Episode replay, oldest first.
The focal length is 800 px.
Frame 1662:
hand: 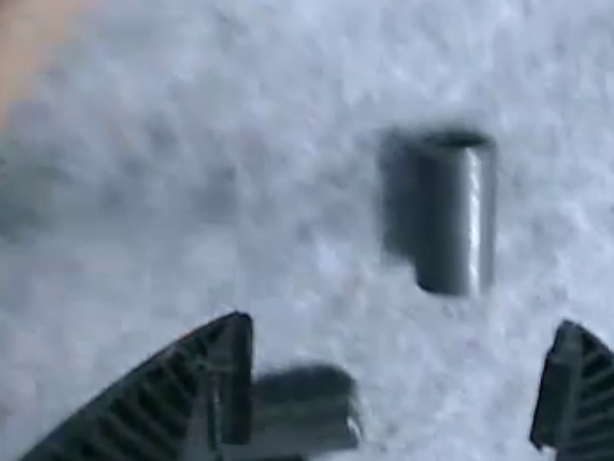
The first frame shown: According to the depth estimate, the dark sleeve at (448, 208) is 17.3cm from the camera.
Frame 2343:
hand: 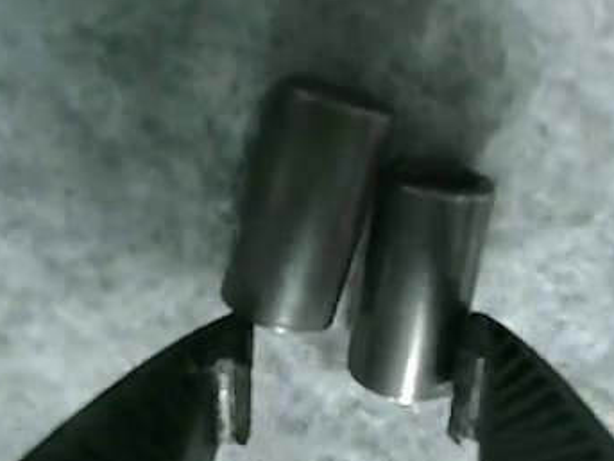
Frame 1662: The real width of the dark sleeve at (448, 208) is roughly 1.8cm.
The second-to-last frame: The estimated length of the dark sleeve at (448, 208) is 3.7cm.
